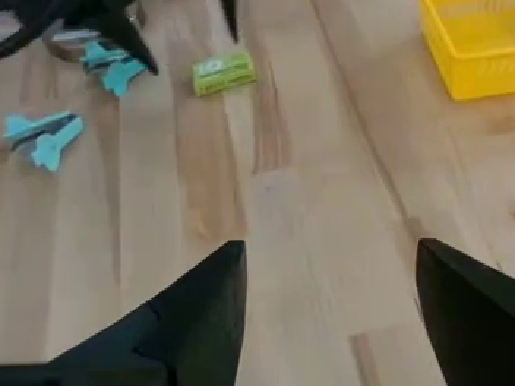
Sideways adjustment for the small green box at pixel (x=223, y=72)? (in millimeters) Roughly 72 mm to the left for the small green box at pixel (x=223, y=72).
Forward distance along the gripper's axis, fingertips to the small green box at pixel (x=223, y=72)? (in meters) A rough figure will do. 0.30 m forward.
